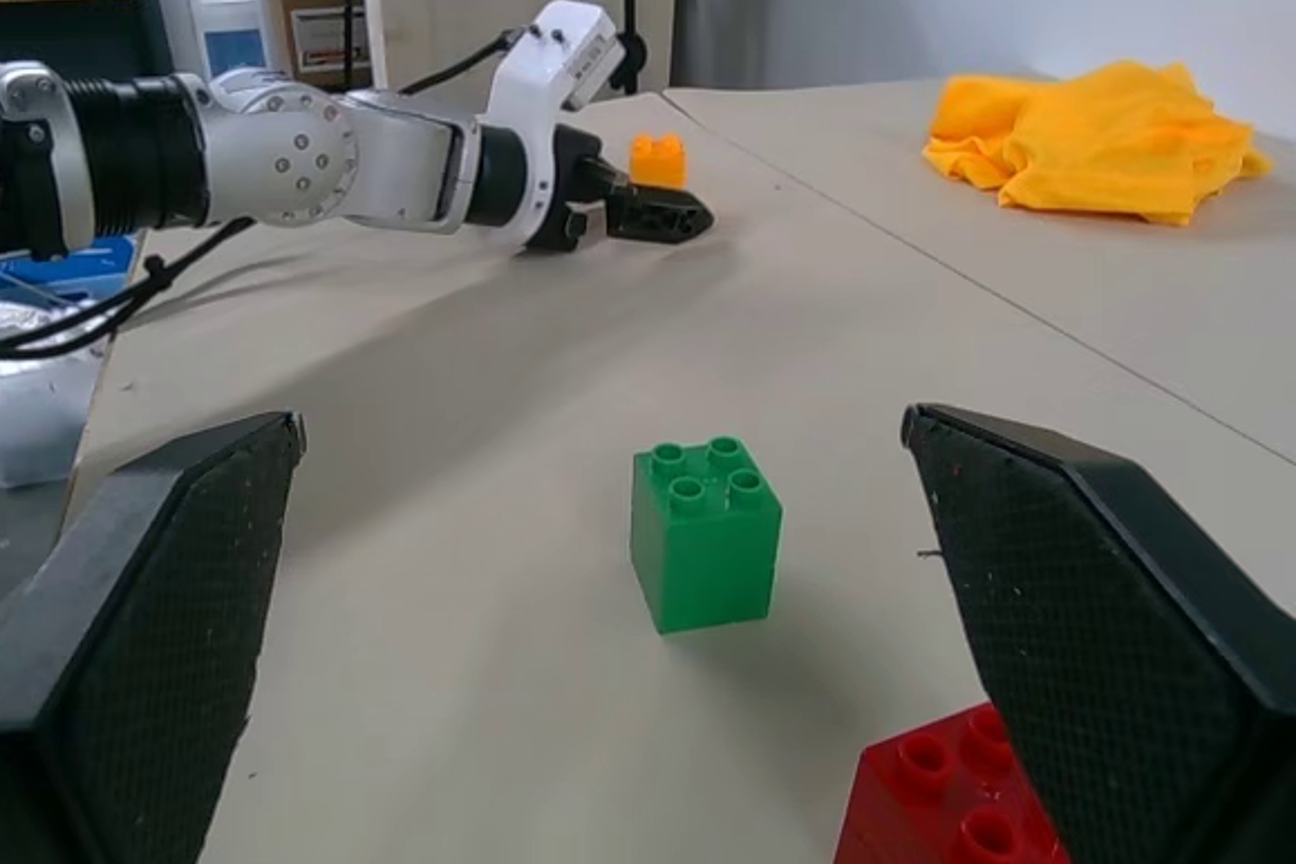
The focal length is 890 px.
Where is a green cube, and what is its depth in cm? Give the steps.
Position in the image: (701, 531)
Edges: (696, 444), (717, 624)
Span in the image = sqrt((717 - 696)**2 + (624 - 444)**2) = 181 px
Real span ~ 4.8 cm
Depth = focal length * real span / span in the image = 890 * 4.8 / 181 = 23.6 cm
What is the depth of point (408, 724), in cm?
21.0
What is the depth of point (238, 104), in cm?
33.9
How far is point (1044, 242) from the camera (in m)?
0.487
